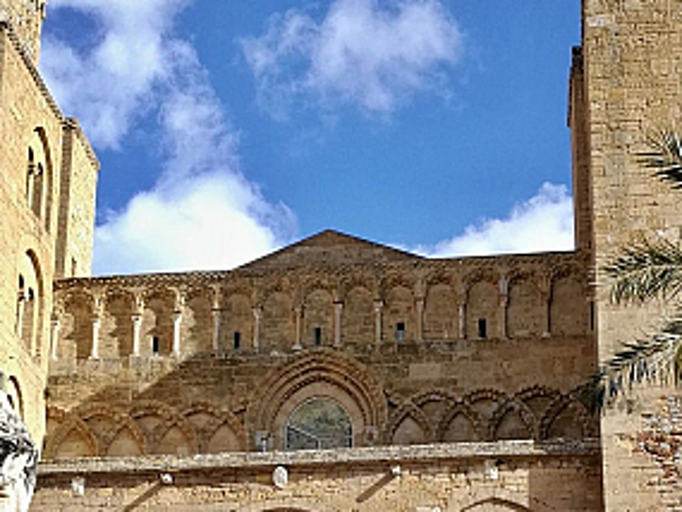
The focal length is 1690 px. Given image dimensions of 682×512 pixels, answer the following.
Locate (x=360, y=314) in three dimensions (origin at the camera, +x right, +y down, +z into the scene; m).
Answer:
(0.32, 0.99, 28.69)

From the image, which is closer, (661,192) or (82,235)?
(661,192)

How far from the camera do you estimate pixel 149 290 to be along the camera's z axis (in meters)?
29.2

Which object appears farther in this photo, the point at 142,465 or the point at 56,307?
the point at 56,307

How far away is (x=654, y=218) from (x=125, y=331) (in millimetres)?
9594

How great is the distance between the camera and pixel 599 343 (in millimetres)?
24095

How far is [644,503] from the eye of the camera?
22.8m

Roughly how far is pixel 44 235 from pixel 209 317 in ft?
10.6

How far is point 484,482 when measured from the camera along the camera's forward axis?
23.3 metres

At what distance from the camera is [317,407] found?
2837 centimetres

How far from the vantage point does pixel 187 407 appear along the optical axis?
93.6ft

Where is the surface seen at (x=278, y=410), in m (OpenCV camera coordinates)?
(-1.04, 2.57, 28.28)

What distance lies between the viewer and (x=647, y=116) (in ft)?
83.7

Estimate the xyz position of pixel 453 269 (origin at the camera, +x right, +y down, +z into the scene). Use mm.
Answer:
(1890, 220, 28394)

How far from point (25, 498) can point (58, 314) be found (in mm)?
15044

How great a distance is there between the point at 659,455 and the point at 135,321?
396 inches

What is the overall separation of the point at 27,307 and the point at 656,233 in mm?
10553

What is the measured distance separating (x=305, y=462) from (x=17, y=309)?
20.9ft

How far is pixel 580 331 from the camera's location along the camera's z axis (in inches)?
1085

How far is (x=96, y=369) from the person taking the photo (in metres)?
28.9
